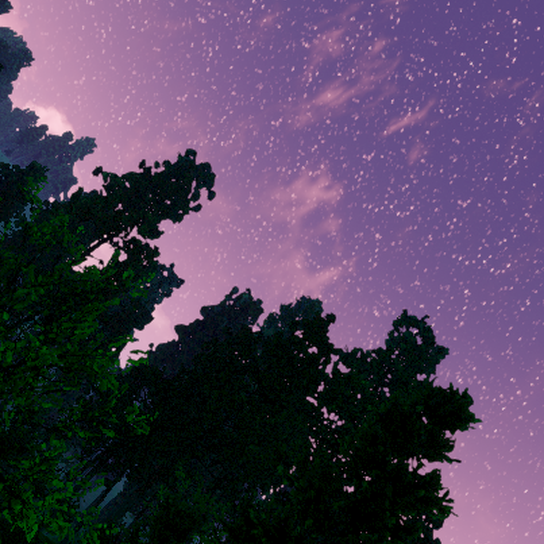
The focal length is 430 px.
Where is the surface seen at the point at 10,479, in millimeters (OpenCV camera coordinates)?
(-5268, 4143, 8451)

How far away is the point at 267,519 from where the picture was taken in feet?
51.0

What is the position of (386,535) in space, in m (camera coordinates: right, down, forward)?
(3.81, 8.93, 15.89)

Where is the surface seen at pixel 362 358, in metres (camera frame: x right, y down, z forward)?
(12.62, 12.14, 64.68)

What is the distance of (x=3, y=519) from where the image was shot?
104 feet

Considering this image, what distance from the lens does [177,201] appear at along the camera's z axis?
72.2 m

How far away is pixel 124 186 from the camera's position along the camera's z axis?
7282 centimetres

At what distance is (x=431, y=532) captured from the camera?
60.9 metres

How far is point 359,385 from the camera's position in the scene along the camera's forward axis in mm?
51179

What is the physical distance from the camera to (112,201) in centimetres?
6535

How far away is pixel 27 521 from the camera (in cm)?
824

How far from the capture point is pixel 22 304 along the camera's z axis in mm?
9469
